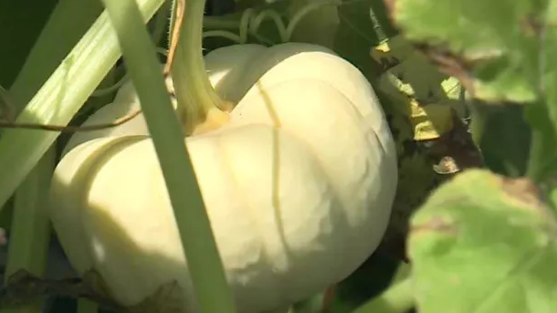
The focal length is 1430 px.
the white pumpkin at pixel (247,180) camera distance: 13.7 in
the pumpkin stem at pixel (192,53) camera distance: 14.7 in
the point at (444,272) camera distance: 12.2 in
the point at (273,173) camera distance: 13.7 in
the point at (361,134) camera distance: 14.3 in
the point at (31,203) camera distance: 15.0 in
